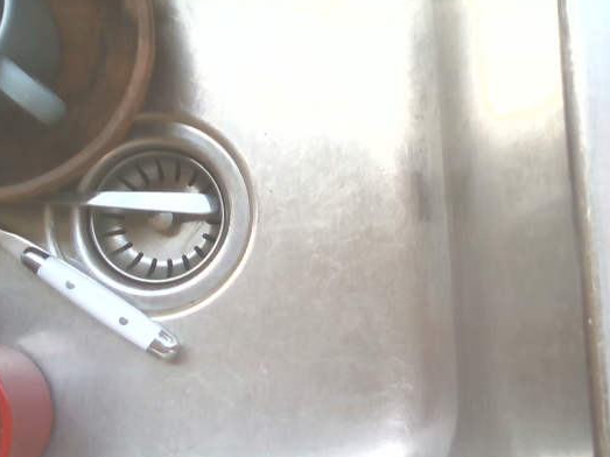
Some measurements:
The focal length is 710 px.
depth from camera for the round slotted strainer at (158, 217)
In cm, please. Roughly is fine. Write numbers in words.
forty-two centimetres
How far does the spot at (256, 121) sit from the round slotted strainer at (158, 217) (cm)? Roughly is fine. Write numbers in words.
eight centimetres
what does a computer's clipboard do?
it temporarily holds whatever you copy or cut so you can paste it somewhere else.
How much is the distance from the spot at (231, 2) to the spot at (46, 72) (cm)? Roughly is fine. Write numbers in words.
eleven centimetres
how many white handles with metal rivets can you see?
there's just one white riveted handle.
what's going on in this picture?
it's a view down into a stainless steel sink with a wooden bowl, some cutlery and a red item gathered around the drain on the left.
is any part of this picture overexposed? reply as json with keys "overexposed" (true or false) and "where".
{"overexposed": true, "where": "bright glare near the top right"}
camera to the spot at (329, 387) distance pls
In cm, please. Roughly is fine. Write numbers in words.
forty-one centimetres
